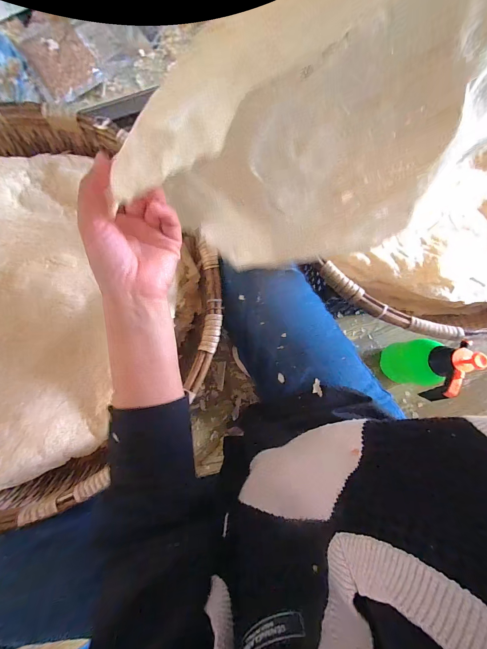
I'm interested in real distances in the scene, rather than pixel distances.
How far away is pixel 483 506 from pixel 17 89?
85.8cm

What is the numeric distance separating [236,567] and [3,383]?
502 millimetres

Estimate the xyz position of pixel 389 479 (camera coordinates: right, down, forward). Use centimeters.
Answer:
(10.9, 11.7, 21.6)

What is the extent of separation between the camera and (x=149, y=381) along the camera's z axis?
27.3 cm

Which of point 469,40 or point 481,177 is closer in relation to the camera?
point 469,40

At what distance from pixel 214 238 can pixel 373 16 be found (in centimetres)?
29.0

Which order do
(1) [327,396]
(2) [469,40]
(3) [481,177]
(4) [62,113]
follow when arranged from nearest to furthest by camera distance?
(2) [469,40] → (1) [327,396] → (4) [62,113] → (3) [481,177]

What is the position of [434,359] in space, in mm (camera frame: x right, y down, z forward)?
(469, 86, 708)

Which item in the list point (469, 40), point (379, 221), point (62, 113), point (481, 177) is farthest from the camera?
point (481, 177)

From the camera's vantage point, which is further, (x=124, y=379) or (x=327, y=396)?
(x=327, y=396)

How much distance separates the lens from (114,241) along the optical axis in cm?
24.8

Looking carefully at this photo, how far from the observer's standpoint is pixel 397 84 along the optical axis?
0.24 meters

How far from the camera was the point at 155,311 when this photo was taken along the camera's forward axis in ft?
0.87

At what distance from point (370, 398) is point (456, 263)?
300 millimetres

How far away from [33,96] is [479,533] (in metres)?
0.85

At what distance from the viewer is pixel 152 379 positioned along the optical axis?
27.4 cm

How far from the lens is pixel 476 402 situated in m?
0.90

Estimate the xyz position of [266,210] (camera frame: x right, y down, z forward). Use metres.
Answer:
(0.026, -0.130, 0.328)

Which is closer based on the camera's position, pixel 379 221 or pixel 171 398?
pixel 171 398

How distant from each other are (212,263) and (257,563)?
400 mm

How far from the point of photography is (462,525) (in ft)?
0.56

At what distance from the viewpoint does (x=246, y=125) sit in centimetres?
23.6

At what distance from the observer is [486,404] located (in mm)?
889
